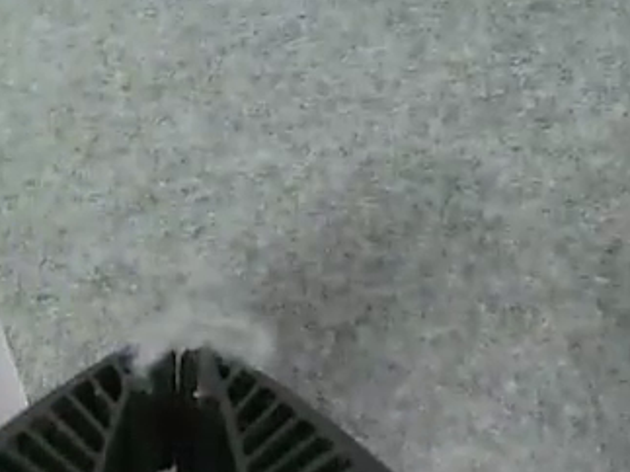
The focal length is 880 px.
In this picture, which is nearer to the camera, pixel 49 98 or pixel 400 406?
pixel 400 406

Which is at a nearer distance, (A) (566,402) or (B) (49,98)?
(A) (566,402)

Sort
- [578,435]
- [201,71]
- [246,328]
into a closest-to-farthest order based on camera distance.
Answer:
[578,435], [246,328], [201,71]

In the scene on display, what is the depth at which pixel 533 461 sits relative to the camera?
1.023 feet

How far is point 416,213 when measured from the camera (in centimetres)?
37.4

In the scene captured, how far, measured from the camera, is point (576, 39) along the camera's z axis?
0.40 meters

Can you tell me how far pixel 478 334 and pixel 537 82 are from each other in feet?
0.40

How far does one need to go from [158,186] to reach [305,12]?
0.12 m

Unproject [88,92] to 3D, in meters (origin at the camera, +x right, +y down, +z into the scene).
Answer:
(-0.122, -0.077, 0.466)

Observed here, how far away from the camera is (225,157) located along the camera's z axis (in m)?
0.42

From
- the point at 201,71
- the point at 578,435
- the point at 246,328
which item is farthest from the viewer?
the point at 201,71

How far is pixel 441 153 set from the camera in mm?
386

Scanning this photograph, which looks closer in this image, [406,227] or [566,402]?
[566,402]

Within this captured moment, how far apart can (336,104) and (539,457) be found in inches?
7.31

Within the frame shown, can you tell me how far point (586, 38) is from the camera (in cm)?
39.6

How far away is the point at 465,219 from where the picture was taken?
1.203 feet

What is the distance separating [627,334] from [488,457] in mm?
67

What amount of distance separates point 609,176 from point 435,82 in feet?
0.29

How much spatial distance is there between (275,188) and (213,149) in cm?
4.3

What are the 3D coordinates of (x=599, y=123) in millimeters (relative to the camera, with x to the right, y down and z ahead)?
(117, -46, 373)

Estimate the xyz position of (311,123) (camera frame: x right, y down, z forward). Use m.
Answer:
(-0.002, -0.053, 0.413)

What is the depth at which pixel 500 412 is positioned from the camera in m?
0.32

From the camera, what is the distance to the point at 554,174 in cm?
36.6
